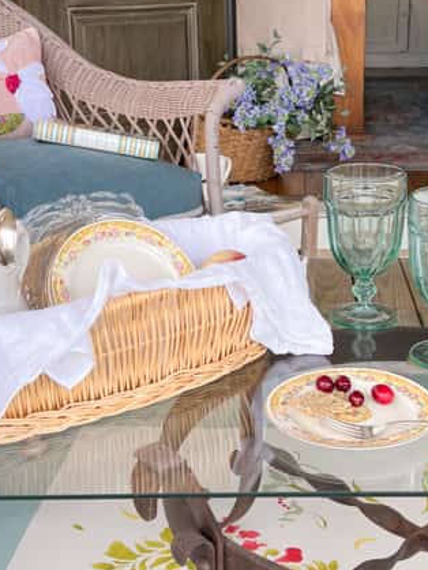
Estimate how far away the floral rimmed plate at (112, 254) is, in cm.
112.9
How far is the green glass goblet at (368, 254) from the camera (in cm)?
124.3
